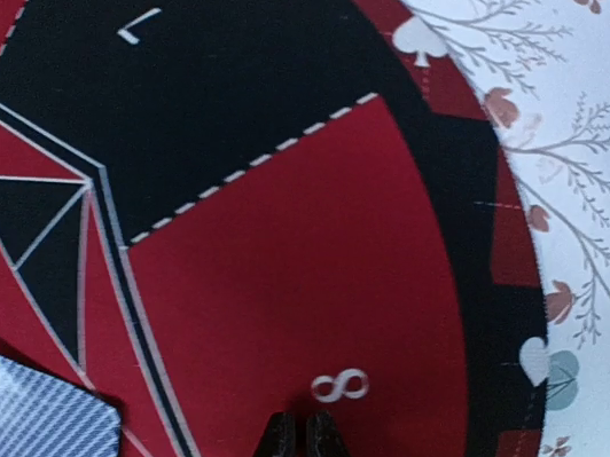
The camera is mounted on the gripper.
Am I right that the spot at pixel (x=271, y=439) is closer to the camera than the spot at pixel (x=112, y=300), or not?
yep

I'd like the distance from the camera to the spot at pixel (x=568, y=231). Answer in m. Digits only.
0.091

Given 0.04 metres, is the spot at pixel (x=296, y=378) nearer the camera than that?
nope

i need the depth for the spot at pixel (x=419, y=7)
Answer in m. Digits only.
0.093

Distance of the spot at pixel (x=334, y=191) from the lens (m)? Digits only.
0.094

